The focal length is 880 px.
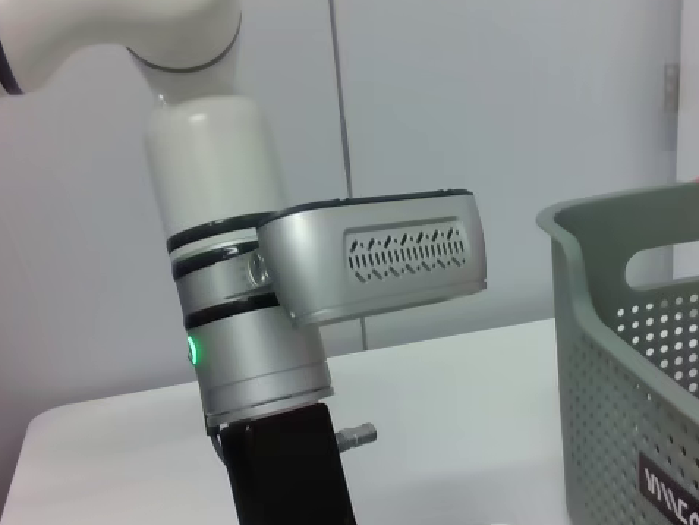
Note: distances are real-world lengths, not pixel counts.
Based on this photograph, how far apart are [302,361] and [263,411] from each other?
1.03 inches

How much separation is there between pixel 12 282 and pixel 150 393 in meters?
0.145

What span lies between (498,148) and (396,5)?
0.512 feet

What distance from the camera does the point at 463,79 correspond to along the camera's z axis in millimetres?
766

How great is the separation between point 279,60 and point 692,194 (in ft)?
1.161

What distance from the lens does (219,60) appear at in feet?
1.341

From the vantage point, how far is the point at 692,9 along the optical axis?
778 mm

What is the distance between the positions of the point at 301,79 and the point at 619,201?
1.051ft

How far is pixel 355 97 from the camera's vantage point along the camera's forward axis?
750mm

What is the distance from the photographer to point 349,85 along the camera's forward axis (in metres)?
0.746

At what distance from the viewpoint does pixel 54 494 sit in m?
0.637

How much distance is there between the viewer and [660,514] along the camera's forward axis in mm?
392

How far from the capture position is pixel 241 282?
0.368 m

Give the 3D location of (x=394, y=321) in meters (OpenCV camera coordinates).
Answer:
(0.042, 0.055, 0.825)

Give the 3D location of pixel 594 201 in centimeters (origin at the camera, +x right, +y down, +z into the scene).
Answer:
(13.9, -3.5, 50.1)

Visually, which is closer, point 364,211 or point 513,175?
point 364,211

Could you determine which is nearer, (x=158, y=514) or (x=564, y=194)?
(x=158, y=514)

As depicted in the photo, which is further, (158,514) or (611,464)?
(158,514)

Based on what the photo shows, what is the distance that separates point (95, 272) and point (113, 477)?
184 mm

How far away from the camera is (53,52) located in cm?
37.8

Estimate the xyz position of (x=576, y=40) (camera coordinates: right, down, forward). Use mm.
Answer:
(199, -194, 776)

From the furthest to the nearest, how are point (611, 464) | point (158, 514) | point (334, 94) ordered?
point (334, 94) → point (158, 514) → point (611, 464)

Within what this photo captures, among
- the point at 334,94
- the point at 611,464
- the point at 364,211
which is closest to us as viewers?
the point at 364,211
